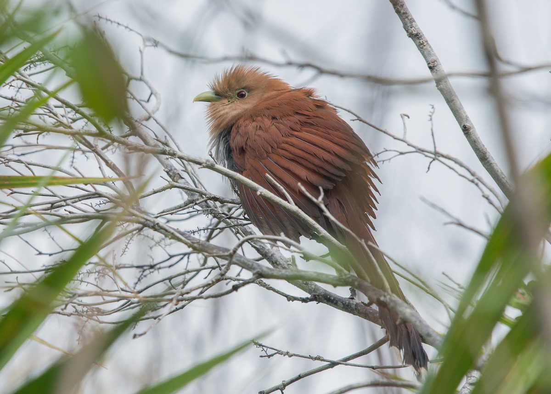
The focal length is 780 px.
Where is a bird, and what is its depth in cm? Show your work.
Location: (308, 165)
Endpoints: (226, 71), (427, 366)
Size in pixels = sqrt((427 - 226)^2 + (366 - 71)^2) = 357 px
Physical size: about 38.0 cm
Distance = focal length * physical size / size in pixels = 780 * 38.0 / 357 = 83.0 cm
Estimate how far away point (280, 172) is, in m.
0.825
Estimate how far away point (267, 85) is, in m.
1.054
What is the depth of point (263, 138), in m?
0.859
